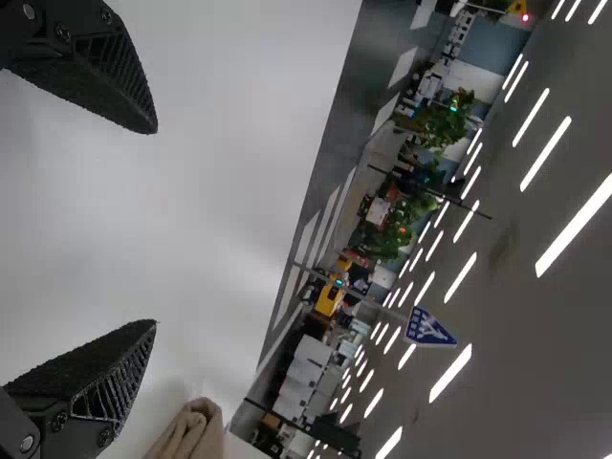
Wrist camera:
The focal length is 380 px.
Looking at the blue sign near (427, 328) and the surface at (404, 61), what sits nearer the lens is the blue sign near (427, 328).
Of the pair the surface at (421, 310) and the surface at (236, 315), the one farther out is the surface at (421, 310).
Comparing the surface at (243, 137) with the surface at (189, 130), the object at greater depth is the surface at (243, 137).
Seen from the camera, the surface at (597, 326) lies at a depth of 9.5 feet.
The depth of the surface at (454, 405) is 15.7 feet.
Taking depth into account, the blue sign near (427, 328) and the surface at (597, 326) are 4.3 feet apart.
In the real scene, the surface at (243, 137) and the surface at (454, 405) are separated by 17.8 feet, point to point.
